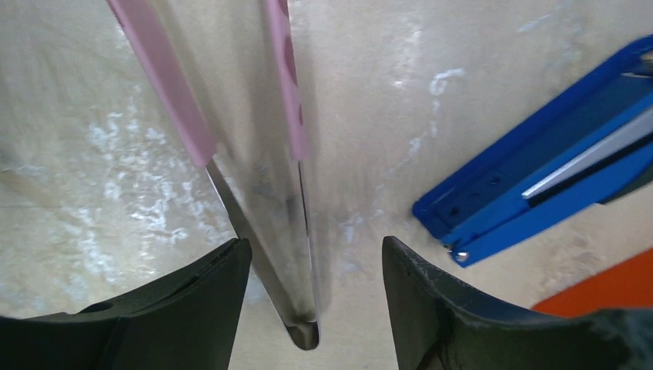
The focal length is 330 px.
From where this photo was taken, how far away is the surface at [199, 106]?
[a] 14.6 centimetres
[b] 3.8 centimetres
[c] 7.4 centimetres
a
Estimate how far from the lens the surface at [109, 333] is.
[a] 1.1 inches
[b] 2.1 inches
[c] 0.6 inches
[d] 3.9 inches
b
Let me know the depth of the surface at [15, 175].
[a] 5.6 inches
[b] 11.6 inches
a
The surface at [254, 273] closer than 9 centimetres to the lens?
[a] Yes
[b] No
b
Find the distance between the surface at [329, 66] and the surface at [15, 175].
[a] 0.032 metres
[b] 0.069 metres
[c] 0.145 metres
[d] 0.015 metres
c
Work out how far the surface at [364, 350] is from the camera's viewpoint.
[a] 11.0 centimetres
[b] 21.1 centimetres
b
